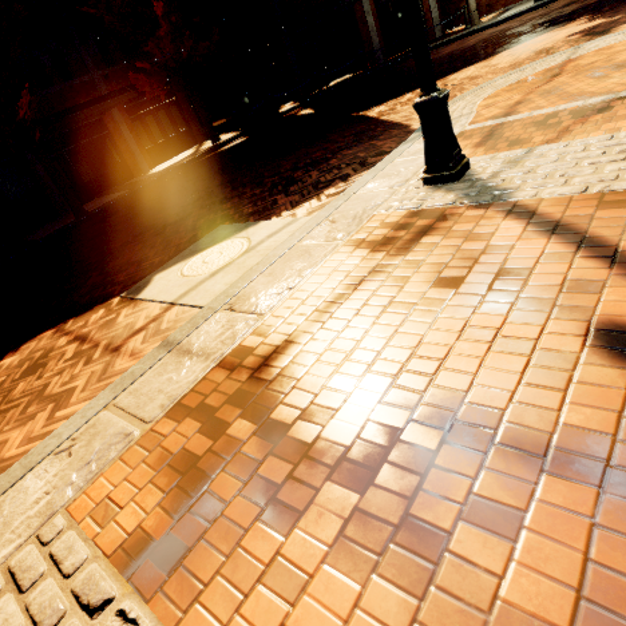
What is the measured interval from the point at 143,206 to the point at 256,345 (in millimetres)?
10053

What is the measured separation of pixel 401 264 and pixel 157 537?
2.54 meters

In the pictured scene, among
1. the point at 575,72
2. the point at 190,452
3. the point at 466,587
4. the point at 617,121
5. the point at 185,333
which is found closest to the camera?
the point at 466,587

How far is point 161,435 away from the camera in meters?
2.73

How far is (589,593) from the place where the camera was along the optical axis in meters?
1.40

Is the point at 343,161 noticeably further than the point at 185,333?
Yes

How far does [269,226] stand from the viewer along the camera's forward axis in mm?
5915

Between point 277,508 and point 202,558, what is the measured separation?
39 cm

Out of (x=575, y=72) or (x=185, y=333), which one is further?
(x=575, y=72)

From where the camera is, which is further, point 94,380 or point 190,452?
point 94,380

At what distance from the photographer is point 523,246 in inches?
122

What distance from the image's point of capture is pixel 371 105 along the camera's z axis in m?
12.0

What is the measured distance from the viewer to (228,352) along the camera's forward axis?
325 centimetres

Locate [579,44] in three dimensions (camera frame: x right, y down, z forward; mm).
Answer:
(4903, -4988, 8250)

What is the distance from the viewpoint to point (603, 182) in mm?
3425

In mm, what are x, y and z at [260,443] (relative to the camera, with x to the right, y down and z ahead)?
(-304, 720, 2367)

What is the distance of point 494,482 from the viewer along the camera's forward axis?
177 centimetres

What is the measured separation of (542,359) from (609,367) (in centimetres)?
26

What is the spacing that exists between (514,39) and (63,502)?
14956mm

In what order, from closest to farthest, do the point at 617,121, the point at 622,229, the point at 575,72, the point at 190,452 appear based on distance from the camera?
the point at 190,452, the point at 622,229, the point at 617,121, the point at 575,72

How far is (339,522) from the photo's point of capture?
1.83m

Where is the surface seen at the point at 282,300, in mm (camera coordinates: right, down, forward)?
(-275, -112, 3650)

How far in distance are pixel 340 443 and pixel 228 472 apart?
0.63 m
